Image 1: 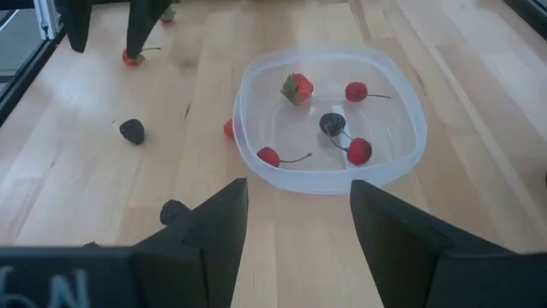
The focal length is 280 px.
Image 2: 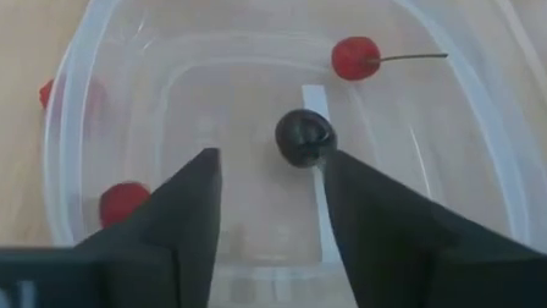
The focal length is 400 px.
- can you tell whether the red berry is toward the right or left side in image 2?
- Right
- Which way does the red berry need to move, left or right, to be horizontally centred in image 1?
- Left
